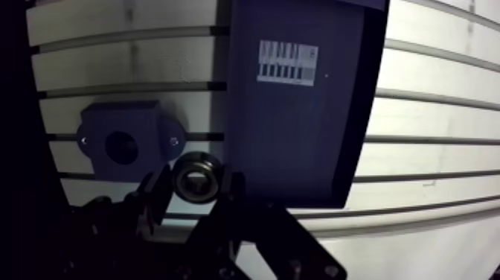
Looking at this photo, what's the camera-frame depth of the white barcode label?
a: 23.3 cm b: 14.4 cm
a: 23.3 cm
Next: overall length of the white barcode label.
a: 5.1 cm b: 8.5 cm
a: 5.1 cm
